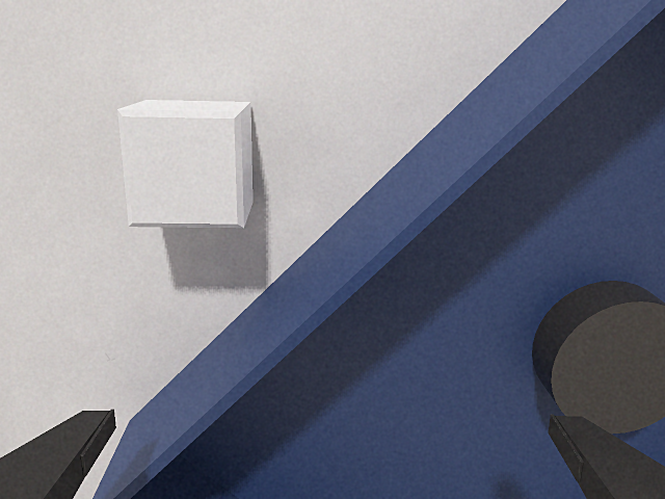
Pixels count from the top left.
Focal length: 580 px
In this image, the depth of the surface at (65,168) is roughly 6.8in.
As far as I can tell, the cube at (187,163) is 5.7in from the camera.
The estimated distance from the tray at (490,274) to the cap at (616,356) is 1.7in.
Straight-line distance, the surface at (182,171) to the cube at (187,163): 0.1in.
Seen from the camera, the cap at (616,356) lies at a depth of 7.0in.
The surface at (65,314) and the surface at (99,319) are 0.4in apart.
Measured from the camera, the closer of the surface at (182,171) and the surface at (65,314) is the surface at (182,171).
Between the surface at (567,92) and the surface at (99,319), the one closer to the camera is the surface at (567,92).
